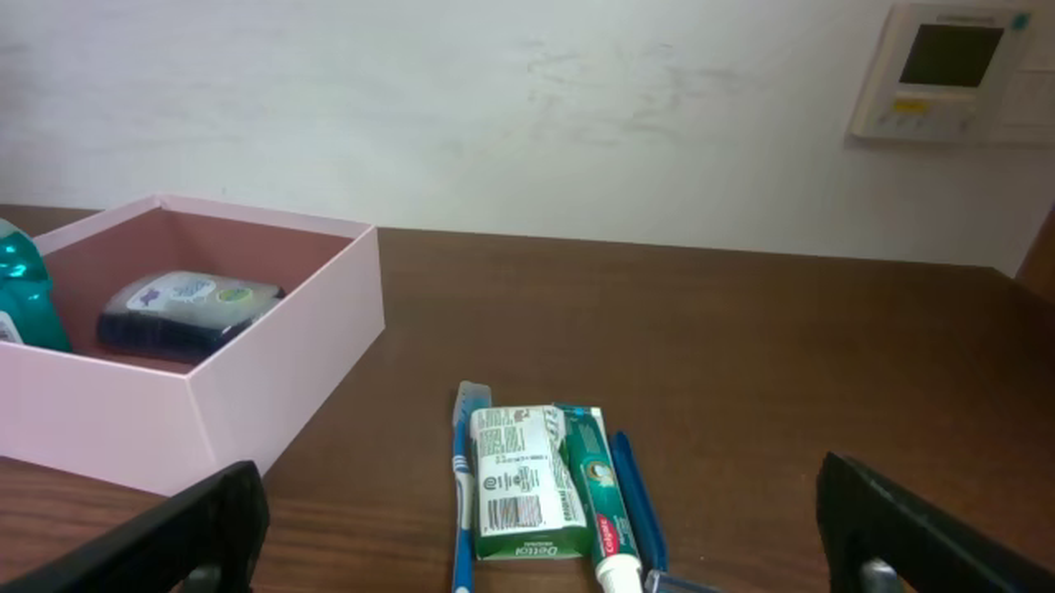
Which would survive longer if the image were gradually cropped from the left: the wall thermostat or the green packet located at x=529, y=521?
[A] the green packet
[B] the wall thermostat
B
If the box drawn around the wall thermostat is expanded until it covers the green packet located at x=529, y=521 too, which vertical edge of the box stays where it was, the left or right one?
[A] right
[B] left
A
Treating the image as a 2D array with row 0 at the bottom, is the wall thermostat in a higher-numbered row than the green packet located at x=529, y=521?
[A] yes
[B] no
A
If a ripple spread out evenly in all directions from the camera, which object would it pass first, the green packet located at x=529, y=521 or the wall thermostat?
[A] the green packet
[B] the wall thermostat
A
